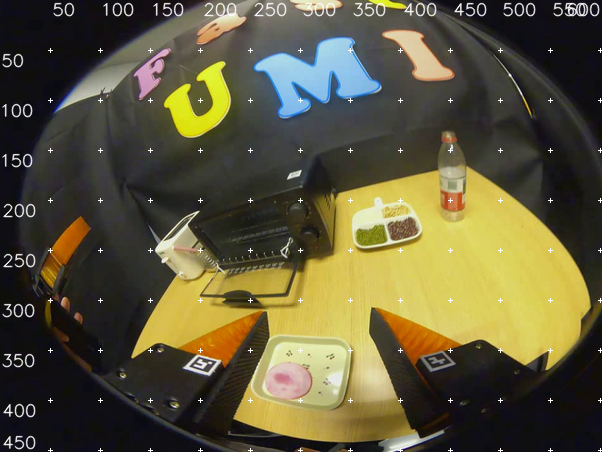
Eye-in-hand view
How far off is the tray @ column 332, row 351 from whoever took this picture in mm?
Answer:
245 millimetres
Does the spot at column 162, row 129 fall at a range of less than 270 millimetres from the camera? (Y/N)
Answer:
N
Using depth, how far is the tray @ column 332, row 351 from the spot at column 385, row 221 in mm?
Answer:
334 millimetres
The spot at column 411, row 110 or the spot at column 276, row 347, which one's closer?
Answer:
the spot at column 276, row 347
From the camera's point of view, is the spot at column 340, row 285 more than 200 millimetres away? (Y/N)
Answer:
Y
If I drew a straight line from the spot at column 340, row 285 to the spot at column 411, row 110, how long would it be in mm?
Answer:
591 millimetres
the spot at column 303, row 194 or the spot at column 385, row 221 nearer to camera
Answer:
the spot at column 303, row 194
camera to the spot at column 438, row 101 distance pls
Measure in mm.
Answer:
395 millimetres
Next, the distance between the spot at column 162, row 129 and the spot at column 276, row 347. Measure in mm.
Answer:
937 millimetres
